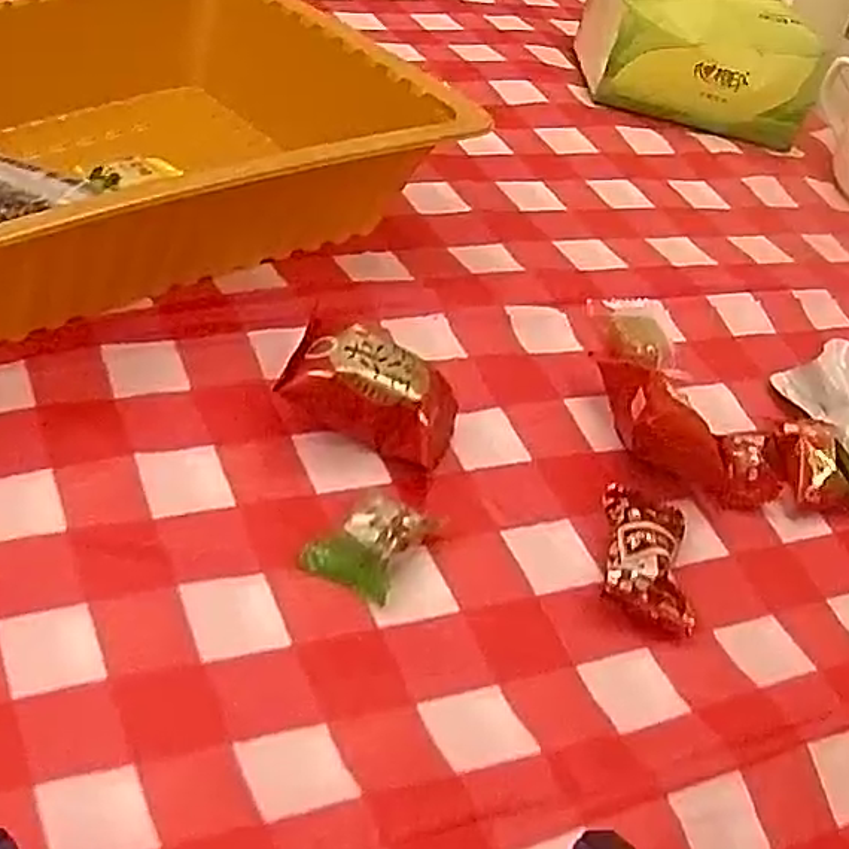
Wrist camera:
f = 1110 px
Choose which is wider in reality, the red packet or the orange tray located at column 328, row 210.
The orange tray.
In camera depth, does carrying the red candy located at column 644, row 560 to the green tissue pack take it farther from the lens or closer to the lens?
Farther.
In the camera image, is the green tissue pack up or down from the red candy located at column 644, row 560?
Up.
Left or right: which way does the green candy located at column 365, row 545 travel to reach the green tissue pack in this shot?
Right.
